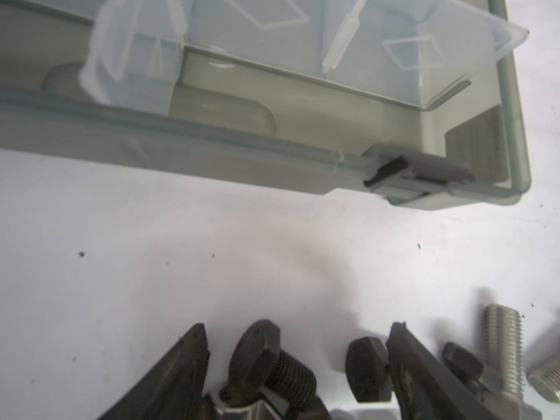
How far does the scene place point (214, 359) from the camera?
0.10 m

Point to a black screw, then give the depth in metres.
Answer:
(274,366), 0.091 metres

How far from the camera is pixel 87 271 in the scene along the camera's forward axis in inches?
3.93

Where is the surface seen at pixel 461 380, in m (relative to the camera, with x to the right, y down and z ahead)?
(0.088, 0.077, 0.108)

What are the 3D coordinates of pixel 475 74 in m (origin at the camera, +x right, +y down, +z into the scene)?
(0.098, -0.063, 0.108)

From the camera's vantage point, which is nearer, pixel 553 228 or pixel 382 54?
pixel 382 54

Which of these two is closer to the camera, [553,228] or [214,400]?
[214,400]

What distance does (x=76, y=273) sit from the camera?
3.90 inches

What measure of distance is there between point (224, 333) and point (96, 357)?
0.05m

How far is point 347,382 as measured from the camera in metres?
0.11

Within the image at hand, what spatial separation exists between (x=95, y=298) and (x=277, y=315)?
0.07m

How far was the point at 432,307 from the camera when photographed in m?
0.12

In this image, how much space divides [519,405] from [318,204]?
0.12 m

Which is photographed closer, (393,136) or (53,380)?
(53,380)

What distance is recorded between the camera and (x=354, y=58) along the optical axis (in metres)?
0.11

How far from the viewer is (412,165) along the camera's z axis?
0.226 ft

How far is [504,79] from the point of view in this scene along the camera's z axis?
9.7 cm

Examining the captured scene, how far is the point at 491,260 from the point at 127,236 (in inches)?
7.77
